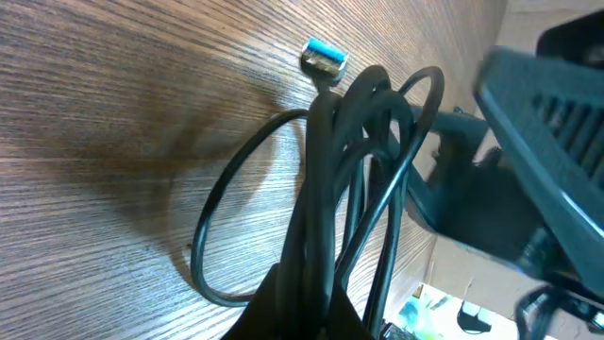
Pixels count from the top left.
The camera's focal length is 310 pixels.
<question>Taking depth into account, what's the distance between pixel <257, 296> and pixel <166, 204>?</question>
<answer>From pixel <257, 296> to pixel <166, 204> it is 8.1 cm.</answer>
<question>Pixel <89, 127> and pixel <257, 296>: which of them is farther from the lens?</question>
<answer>Looking at pixel <89, 127> and pixel <257, 296>, the one further back is pixel <89, 127>.</answer>
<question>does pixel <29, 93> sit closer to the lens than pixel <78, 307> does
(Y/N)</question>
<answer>Y.</answer>
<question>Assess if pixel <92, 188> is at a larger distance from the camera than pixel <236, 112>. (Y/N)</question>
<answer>N.</answer>
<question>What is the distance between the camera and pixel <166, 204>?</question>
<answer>The camera is separated from pixel <166, 204> by 13.4 cm.</answer>
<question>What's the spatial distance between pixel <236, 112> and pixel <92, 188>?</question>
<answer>Straight-line distance, pixel <236, 112> to pixel <92, 188>: 7.0 cm.</answer>
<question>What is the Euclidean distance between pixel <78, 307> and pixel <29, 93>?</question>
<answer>Going straight from pixel <78, 307> to pixel <29, 93> covers 7.9 cm.</answer>
